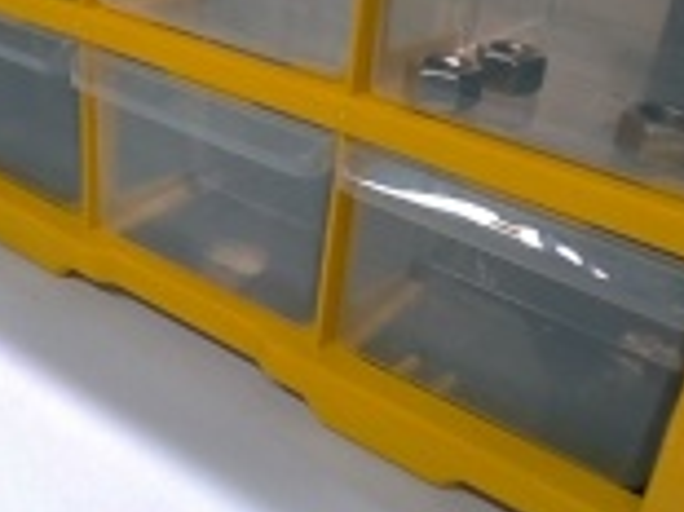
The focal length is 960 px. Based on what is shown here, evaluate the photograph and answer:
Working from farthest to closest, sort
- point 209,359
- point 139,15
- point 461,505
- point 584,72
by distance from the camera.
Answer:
point 209,359
point 139,15
point 461,505
point 584,72

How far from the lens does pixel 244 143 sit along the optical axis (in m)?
0.317

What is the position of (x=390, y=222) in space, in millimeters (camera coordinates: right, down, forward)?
(15, -11, 312)

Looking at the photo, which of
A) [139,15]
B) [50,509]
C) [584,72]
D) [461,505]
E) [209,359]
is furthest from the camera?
[209,359]

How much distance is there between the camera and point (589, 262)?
0.265 metres

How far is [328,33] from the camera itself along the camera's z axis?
0.299 m

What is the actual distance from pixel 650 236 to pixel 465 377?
88 millimetres

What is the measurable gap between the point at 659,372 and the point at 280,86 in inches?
5.62

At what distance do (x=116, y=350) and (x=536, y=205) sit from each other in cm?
17.8

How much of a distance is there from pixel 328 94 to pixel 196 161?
0.078 metres

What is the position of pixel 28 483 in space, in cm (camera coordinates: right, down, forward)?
(-10.2, 7.3, 30.1)

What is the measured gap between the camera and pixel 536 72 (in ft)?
0.871

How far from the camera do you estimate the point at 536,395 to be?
305mm

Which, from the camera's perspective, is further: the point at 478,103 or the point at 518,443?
the point at 518,443

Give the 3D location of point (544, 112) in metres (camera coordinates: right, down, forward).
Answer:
(0.054, -0.039, 0.268)

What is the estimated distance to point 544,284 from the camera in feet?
0.949

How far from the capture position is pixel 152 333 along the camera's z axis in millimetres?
379

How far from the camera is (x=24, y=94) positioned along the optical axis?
15.84 inches

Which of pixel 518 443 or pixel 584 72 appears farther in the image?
pixel 518 443

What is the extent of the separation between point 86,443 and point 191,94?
125 mm

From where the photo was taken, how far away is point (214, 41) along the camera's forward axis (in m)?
0.328

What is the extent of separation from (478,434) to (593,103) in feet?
0.368

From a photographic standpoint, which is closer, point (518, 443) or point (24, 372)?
point (518, 443)
